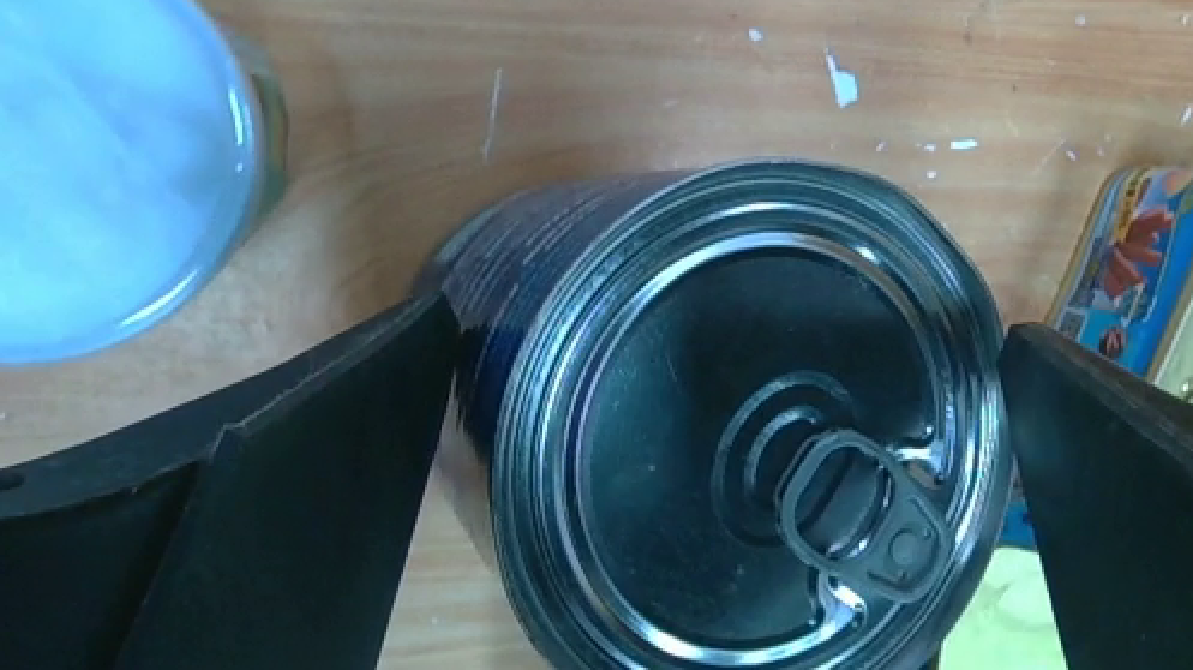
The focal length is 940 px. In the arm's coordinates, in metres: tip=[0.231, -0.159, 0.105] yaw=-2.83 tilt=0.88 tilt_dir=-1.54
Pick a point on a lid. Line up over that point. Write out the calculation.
Lid: at (99, 99)
Spot straight below the gripper: (725, 334)
Error right in the image ≈ -0.094 m
Error up in the image ≈ 0.034 m
Image right, in the arm's axes = (cos(yaw), sin(yaw)) = (cos(-2.83), sin(-2.83)) = (-0.952, -0.307)
Image up, in the arm's axes = (-sin(yaw), cos(yaw)) = (0.307, -0.952)
Move = error right * image right + error up * image up = -0.094 * (-0.952, -0.307) + 0.034 * (0.307, -0.952) = (0.100, -0.004) m
New position = tip + move = (0.231, -0.159) + (0.100, -0.004) = (0.331, -0.163) m
Distance to move = sqrt(0.100^2 + (-0.004)^2) = 0.100 m
Lined up before moving (within 0.02 m)? 0.100 >= 0.02, so no
